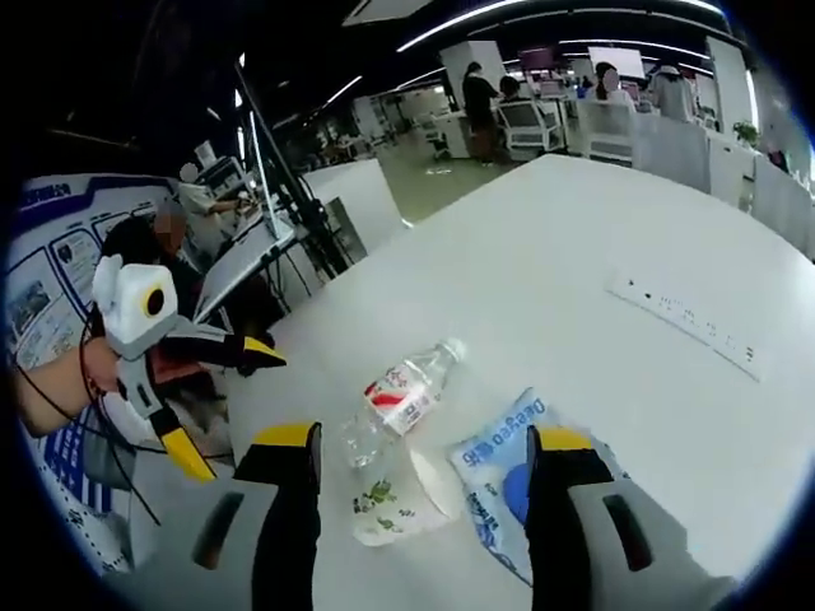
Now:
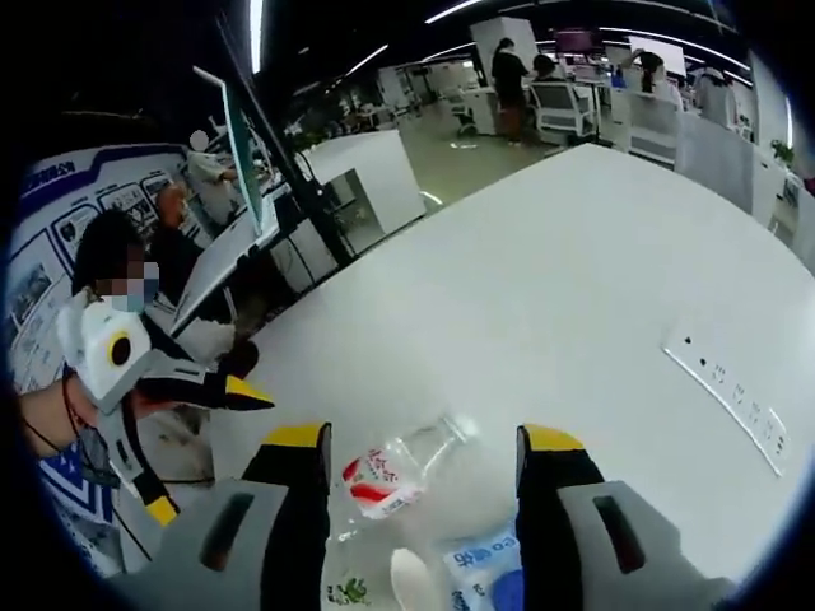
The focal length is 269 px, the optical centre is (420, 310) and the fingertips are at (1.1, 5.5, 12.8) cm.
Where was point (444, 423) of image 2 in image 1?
[442, 347]
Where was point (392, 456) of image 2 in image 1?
[405, 370]
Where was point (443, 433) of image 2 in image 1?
[443, 353]
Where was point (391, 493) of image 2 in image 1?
[406, 396]
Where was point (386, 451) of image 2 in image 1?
[399, 367]
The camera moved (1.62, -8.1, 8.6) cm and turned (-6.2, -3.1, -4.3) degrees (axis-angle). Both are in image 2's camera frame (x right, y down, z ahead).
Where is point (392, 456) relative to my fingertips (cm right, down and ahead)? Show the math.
Same point in image 1: (405, 370)
Lens distortion: too large to triangulate
Depth ≈ 18.2 cm
Right of the camera ≈ -2.1 cm
Down from the camera ≈ 11.0 cm
From the fingertips = (right, down, depth) - fingertips = (-2.1, 11.0, 18.2) - (1.1, 5.5, 12.8) = (-3.2, 5.5, 5.4) cm
Would closing now pinch that exact spot? no
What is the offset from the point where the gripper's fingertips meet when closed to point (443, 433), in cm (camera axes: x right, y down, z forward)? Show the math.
Same point in image 1: (443, 353)
Lens distortion: too large to triangulate
Depth ≈ 19.5 cm
Right of the camera ≈ 1.9 cm
Down from the camera ≈ 9.6 cm
From the fingertips = (right, down, depth) - fingertips = (1.9, 9.6, 19.5) - (1.1, 5.5, 12.8) = (0.8, 4.1, 6.7) cm
Would closing now pinch that exact spot? no
